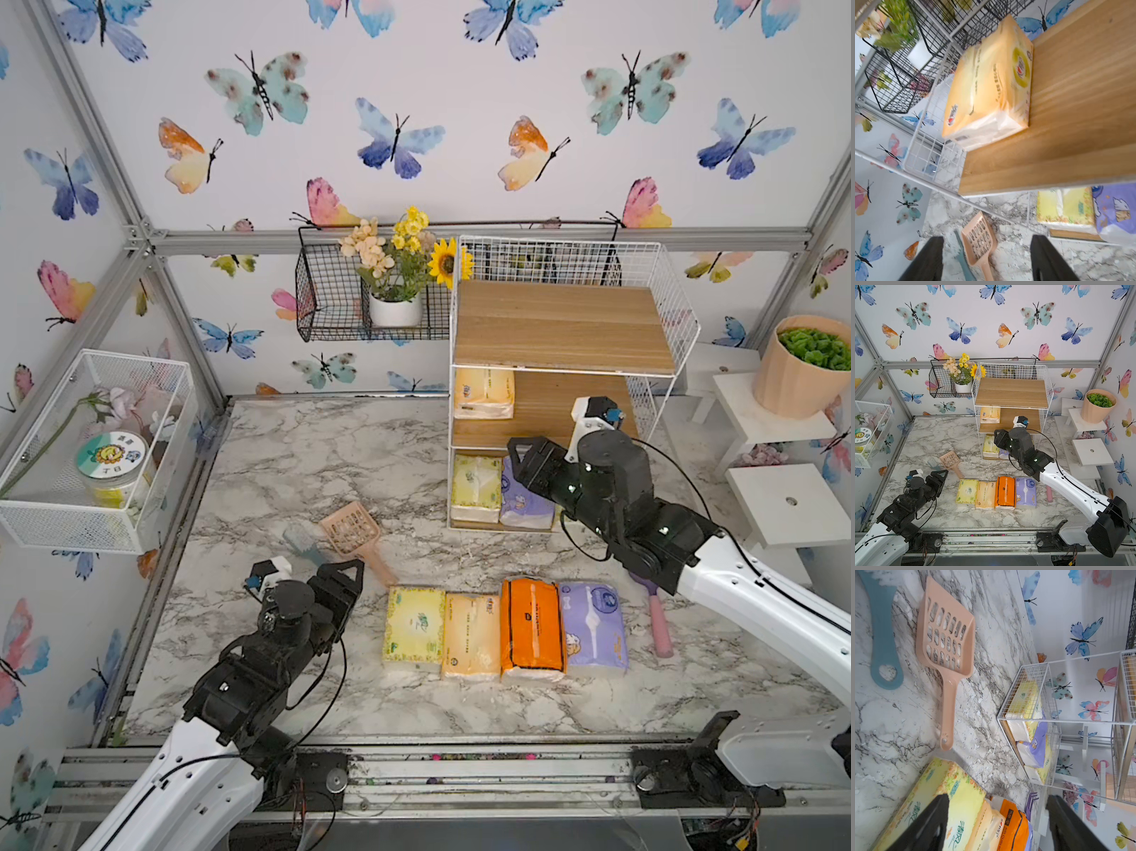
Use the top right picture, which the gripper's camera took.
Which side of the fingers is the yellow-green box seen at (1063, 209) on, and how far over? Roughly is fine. 13 cm right.
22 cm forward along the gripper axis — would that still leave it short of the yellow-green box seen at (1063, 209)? No.
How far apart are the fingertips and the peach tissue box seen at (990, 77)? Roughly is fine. My estimate: 14 cm.
